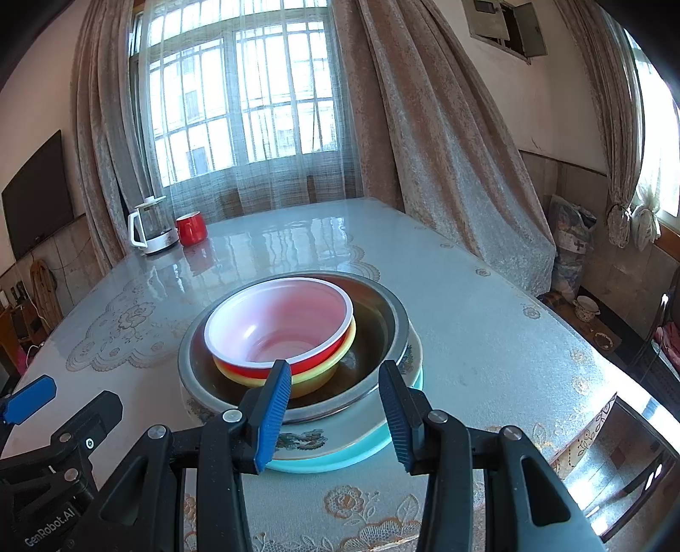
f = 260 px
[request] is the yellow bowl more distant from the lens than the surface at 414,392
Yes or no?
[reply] Yes
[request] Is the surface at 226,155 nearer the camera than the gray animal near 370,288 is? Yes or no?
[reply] Gray animal not visible
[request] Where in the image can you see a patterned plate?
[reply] 306,442
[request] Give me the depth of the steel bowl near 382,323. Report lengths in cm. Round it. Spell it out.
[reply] Twenty centimetres
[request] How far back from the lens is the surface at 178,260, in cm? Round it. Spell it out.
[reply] Fifty-nine centimetres
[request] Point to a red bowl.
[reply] 276,327
